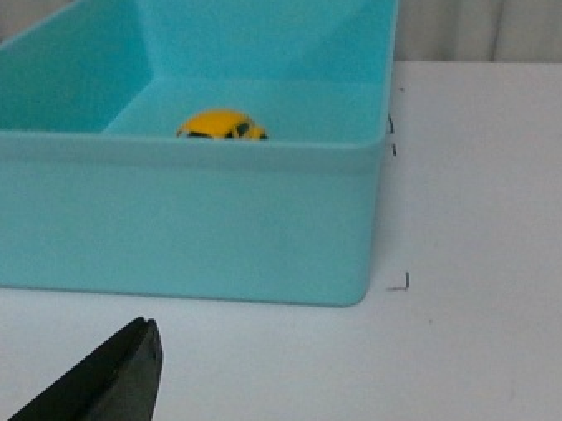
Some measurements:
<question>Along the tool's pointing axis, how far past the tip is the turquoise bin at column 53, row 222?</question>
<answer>About 20.9 cm, forward only.</answer>
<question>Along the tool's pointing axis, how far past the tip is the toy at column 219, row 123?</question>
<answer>About 37.3 cm, forward only.</answer>
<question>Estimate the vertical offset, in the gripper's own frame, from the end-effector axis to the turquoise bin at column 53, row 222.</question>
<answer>You'd move 11.9 cm down.</answer>
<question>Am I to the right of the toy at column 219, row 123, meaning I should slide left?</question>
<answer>yes</answer>
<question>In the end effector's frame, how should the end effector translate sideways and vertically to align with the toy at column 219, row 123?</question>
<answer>Go 11.1 cm left and 13.8 cm down.</answer>
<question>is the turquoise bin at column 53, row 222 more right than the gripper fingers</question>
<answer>no</answer>
